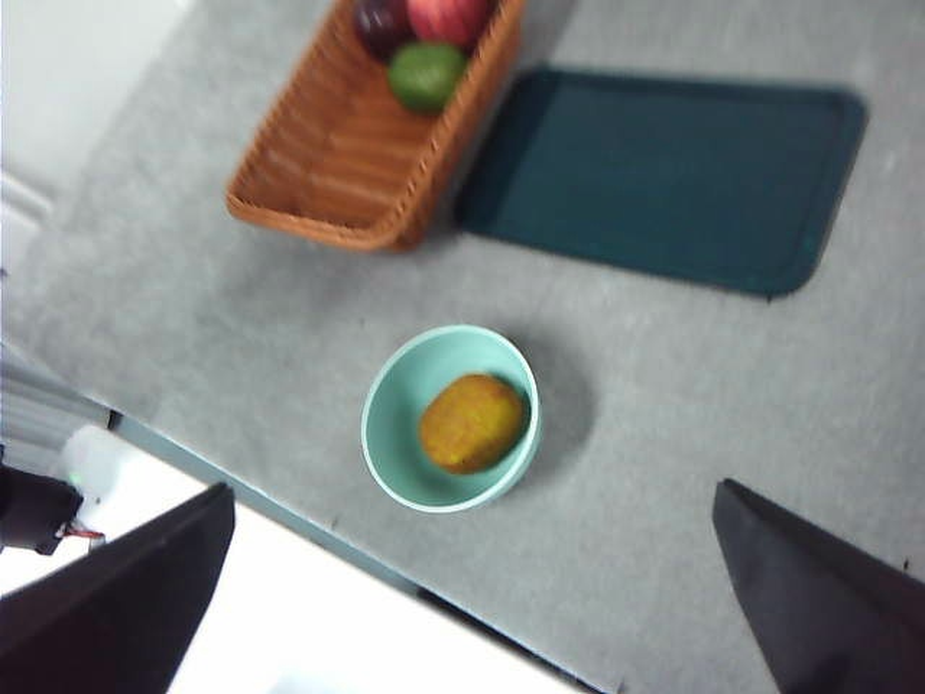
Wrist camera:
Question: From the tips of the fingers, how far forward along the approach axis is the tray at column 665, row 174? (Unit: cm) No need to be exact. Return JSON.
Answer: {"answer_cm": 38}

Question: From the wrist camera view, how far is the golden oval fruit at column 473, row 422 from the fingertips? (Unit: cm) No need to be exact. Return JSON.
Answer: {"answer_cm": 29}

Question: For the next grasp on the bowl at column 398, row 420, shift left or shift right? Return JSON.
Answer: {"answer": "left"}

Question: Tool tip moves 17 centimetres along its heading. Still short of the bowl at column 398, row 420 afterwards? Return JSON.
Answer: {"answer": true}

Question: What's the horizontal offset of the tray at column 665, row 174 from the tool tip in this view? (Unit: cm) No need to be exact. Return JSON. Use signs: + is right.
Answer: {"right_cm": 14}

